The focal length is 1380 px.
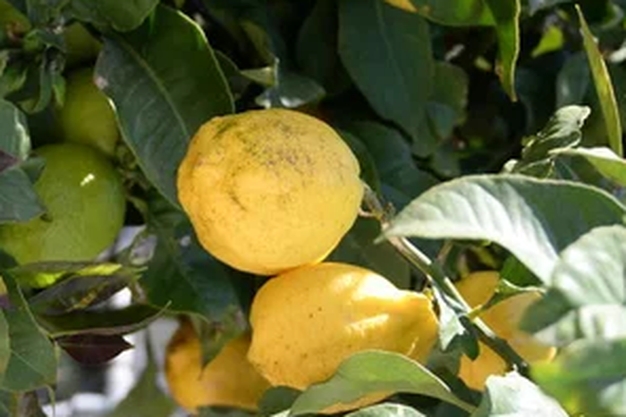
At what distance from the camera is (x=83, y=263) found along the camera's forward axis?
0.61 m

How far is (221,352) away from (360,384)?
9.2 inches

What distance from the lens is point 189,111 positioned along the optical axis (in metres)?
0.66

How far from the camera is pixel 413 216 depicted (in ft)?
1.47

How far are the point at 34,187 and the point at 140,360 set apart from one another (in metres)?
0.70

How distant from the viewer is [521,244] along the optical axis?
468 millimetres

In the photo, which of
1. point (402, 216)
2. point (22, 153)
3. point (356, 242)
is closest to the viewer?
point (402, 216)

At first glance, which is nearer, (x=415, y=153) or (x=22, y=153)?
(x=22, y=153)

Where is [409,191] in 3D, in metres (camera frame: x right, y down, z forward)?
(0.05, -0.01, 0.74)

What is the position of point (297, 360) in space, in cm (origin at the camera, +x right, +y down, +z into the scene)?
(-1, 7, 64)

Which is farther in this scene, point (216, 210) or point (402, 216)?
point (216, 210)

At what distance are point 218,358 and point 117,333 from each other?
13 centimetres

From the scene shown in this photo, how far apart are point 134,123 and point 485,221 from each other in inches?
9.4

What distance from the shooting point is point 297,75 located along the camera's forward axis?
2.34 ft

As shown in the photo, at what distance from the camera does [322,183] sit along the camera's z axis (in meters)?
0.61

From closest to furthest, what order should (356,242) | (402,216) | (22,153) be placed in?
(402,216), (22,153), (356,242)

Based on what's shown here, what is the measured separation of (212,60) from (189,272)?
0.37 ft

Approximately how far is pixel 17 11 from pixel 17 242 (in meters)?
0.11

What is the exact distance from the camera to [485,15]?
0.70m

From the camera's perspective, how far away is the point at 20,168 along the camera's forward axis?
1.99 ft

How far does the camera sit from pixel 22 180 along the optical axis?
0.60 m

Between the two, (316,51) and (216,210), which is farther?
(316,51)

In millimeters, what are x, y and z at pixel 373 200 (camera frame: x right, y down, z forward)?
(28, -4, 636)
